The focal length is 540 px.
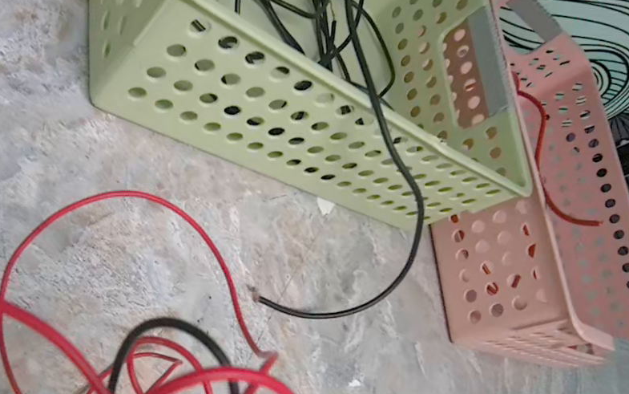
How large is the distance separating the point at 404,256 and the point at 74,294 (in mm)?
270

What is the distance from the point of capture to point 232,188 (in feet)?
1.02

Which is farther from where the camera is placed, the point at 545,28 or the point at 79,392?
the point at 545,28

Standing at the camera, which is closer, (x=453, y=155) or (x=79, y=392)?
(x=79, y=392)

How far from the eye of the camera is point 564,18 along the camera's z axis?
756 millimetres

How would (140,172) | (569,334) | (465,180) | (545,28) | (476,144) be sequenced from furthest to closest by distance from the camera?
1. (545,28)
2. (476,144)
3. (569,334)
4. (465,180)
5. (140,172)

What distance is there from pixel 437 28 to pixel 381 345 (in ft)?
0.79

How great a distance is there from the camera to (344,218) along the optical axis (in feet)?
1.26

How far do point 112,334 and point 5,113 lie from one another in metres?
0.10

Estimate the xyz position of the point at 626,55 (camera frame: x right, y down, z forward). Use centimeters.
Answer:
(35.5, -14.3, 80.8)

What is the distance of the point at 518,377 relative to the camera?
489 millimetres

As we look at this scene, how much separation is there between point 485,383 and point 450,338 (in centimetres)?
5.1

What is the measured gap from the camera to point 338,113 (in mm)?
287

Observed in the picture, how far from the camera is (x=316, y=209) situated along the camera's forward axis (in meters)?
0.36

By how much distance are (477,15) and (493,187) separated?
0.458 feet

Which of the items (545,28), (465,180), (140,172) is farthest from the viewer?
(545,28)

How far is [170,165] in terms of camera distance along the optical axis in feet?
0.92

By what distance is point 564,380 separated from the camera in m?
0.56

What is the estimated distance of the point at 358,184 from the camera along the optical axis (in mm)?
355

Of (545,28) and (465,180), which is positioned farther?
(545,28)

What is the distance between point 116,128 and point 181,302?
87 mm

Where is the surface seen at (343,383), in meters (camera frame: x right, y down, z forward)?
(0.017, 0.104, 0.320)

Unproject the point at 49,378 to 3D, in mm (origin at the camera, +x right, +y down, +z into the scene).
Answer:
(-102, 65, 186)
